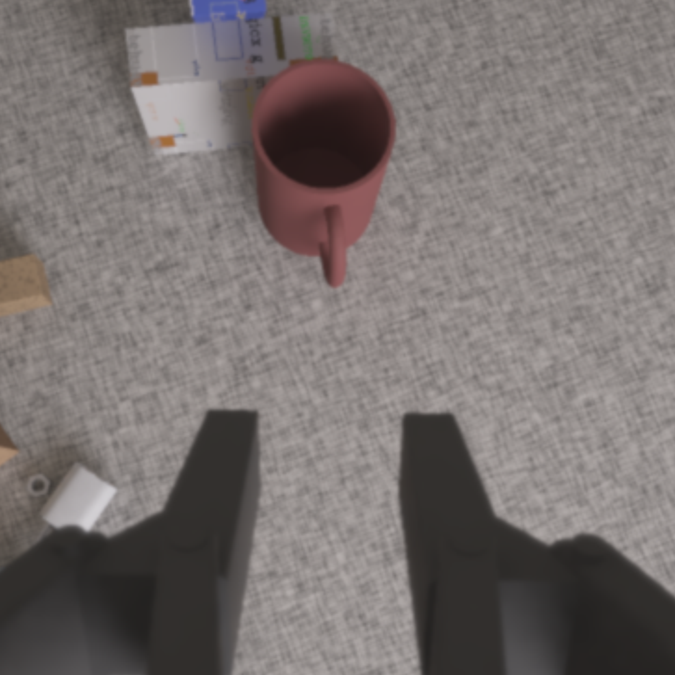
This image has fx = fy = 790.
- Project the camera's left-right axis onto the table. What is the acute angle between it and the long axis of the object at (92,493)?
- 57 deg
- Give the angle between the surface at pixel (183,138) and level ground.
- 90 deg
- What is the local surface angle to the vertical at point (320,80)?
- 0 deg
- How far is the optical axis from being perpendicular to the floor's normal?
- 77 deg
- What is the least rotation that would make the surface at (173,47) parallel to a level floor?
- 0 deg
